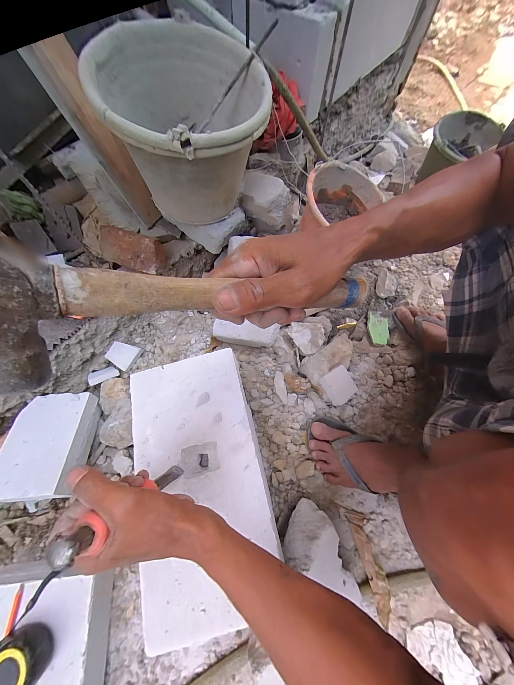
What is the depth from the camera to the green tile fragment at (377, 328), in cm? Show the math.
Opposite edges: (377, 312), (379, 345)
Actual size parallel to the image plane ≈ 9.4 cm
Size in pixels = √((379 - 377)² + (345 - 312)²) = 33 px
Focal length ≈ 230 px
Depth = focal length · actual size / size in pixels = 230 · 9.4 / 33 = 65.5 cm
